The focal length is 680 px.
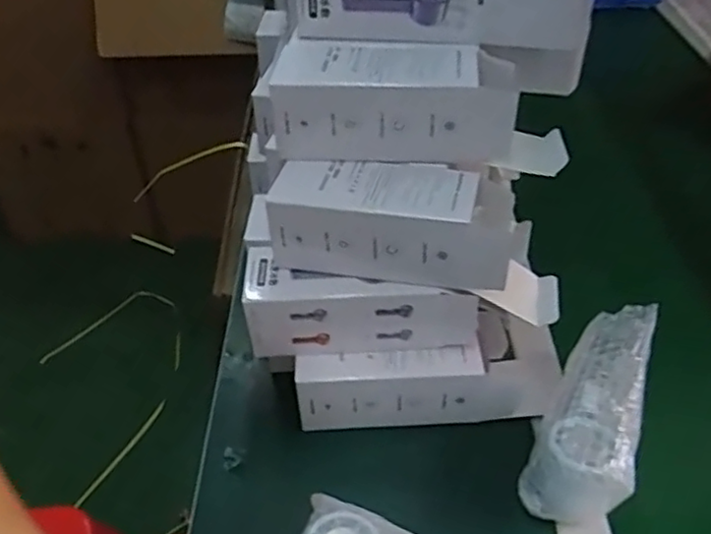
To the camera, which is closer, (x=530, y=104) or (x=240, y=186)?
(x=240, y=186)

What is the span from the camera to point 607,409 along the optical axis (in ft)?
1.768

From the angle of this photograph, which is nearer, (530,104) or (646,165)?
(646,165)

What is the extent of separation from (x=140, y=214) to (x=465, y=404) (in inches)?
58.94

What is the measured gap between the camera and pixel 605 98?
1240 mm

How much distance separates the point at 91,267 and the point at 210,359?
1.467 feet

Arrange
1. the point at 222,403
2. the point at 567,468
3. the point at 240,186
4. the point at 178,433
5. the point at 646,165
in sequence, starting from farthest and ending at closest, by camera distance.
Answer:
the point at 178,433 → the point at 646,165 → the point at 240,186 → the point at 222,403 → the point at 567,468

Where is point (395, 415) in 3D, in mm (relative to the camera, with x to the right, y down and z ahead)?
(36, 134, 609)

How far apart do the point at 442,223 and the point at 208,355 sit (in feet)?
4.598

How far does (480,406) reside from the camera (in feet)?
1.981

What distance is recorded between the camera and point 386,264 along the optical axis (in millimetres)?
548

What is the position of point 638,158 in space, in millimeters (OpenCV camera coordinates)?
(438, -167, 1072)

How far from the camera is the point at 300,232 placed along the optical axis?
54.9cm

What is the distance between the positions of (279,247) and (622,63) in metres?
0.873

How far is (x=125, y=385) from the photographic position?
1851 millimetres

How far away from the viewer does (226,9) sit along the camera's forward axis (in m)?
1.503

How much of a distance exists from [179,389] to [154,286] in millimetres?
295

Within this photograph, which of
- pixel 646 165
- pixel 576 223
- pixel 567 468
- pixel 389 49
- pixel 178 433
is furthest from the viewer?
pixel 178 433

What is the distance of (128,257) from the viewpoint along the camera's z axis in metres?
1.891

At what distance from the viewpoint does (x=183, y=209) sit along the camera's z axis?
73.24 inches

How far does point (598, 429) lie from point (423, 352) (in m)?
0.154

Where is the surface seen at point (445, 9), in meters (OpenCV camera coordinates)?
(0.074, -0.211, 0.566)

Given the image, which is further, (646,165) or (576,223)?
(576,223)
